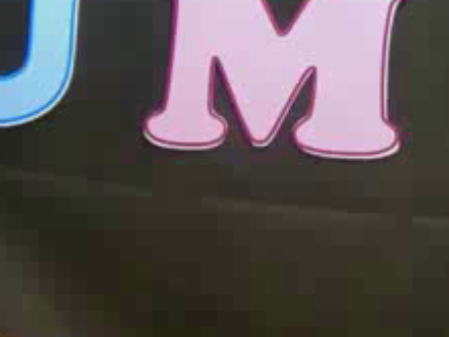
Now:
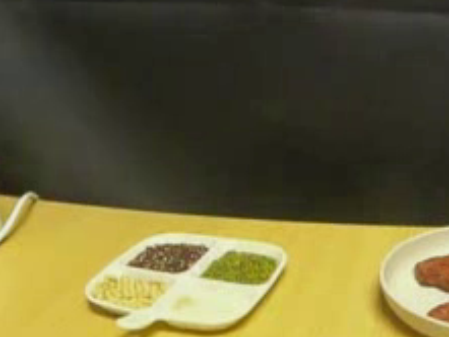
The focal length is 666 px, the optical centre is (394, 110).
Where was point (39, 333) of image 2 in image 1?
out of view
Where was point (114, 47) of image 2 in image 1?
[42, 213]
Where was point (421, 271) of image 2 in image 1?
out of view
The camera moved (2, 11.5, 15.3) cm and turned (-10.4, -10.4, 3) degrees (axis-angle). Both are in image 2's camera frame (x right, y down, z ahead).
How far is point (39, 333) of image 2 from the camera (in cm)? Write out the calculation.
Match in image 1: out of view, so can't triangulate
Depth by eye ≈ 43.7 cm
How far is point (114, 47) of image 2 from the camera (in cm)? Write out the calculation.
Match in image 1: (42, 213)
Lens distortion: too large to triangulate
Depth by eye ≈ 76.5 cm
